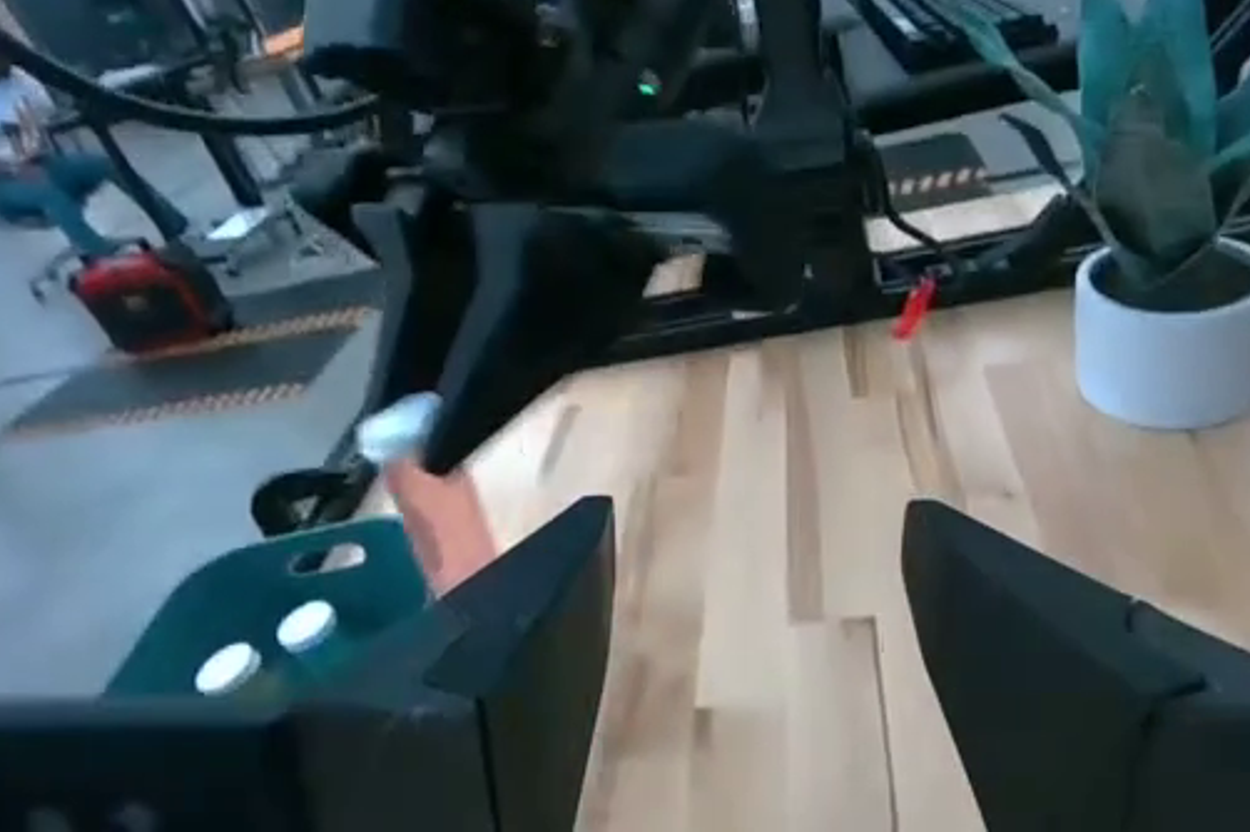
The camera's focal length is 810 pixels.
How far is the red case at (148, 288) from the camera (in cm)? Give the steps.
Physical size ≈ 39.7 cm
Edges: (137, 252), (166, 347)
Size in pixels = √((166 − 137)² + (347 − 252)²) = 99 px
Distance = focal length × physical size / size in pixels = 810 × 39.7 / 99 = 324.8 cm
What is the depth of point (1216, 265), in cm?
44.3
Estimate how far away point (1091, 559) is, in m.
0.383
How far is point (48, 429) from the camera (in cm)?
291.9
